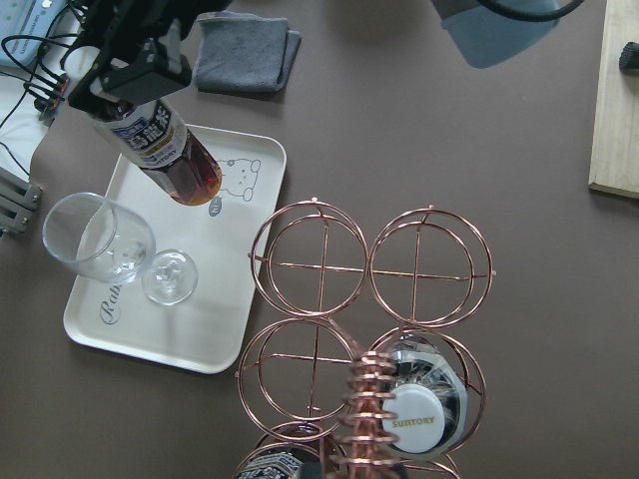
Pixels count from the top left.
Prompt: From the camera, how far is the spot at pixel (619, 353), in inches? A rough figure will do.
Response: 20

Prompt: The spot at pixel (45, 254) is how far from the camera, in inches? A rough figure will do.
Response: 23

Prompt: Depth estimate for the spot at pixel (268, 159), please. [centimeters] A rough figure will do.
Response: 61

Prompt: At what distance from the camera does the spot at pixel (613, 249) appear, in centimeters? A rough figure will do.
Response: 54

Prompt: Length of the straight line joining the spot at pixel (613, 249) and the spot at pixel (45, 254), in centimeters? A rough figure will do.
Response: 70

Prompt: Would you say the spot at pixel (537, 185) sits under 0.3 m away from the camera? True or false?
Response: false

